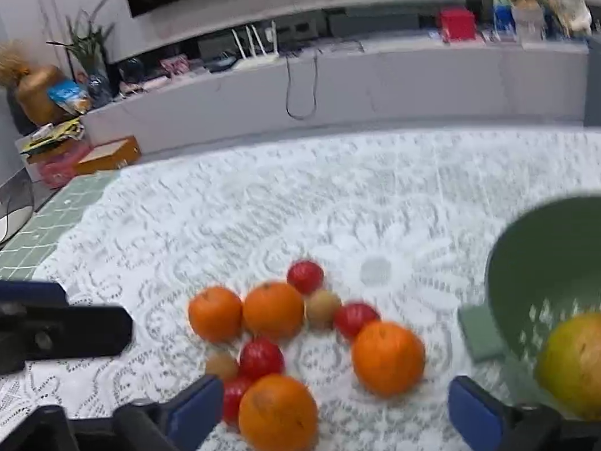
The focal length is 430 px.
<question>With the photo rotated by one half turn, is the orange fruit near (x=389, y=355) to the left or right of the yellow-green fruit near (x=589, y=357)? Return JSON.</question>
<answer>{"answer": "right"}</answer>
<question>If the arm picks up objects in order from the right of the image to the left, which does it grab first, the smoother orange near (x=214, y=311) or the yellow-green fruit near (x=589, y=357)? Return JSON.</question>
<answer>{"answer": "the yellow-green fruit"}</answer>
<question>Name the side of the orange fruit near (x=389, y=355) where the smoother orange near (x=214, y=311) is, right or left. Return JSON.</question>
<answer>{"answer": "left"}</answer>
